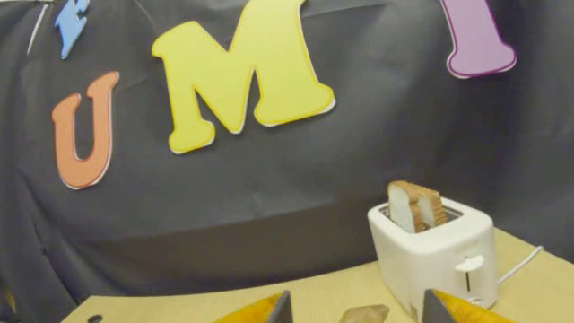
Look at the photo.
Give the depth of pixel (396, 68) relative to the camera. Measure in inches.
Around 18in

How far away from the viewer does pixel (345, 40) sit? Measure in inches.
Around 19in

In the actual world, the white toaster located at (434, 257) is how far from pixel (345, 40)? Measure in inches.
Around 16in

For this image, determine the depth of the white toaster located at (434, 257). Measure in inches.
Around 10in

How far away does pixel (535, 21) sit from the point where this was shot? Measure in inches.
Around 15in

what is distance of pixel (462, 155) to the camera
Measure in inches.
Around 18in

